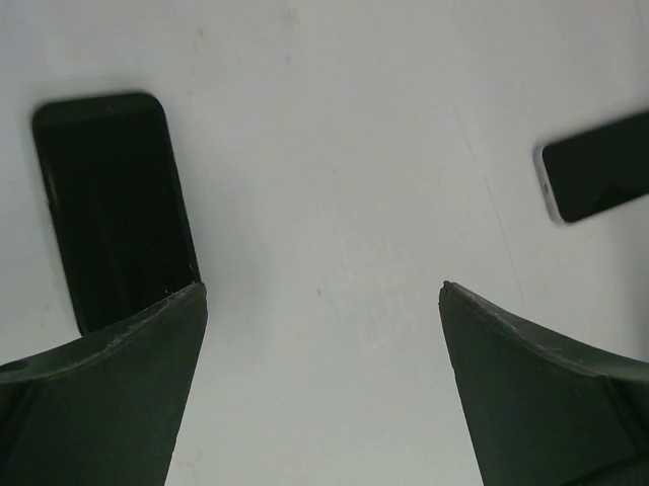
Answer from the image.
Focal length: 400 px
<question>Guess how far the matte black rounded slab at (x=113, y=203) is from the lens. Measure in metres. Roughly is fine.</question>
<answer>About 0.25 m</answer>
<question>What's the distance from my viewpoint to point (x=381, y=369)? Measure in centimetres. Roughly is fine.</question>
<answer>About 29 cm</answer>
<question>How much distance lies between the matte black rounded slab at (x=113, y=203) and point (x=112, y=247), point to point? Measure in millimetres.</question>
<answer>About 28 mm</answer>
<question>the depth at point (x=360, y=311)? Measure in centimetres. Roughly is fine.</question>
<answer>About 29 cm</answer>
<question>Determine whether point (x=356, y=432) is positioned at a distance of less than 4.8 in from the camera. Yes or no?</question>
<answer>No</answer>
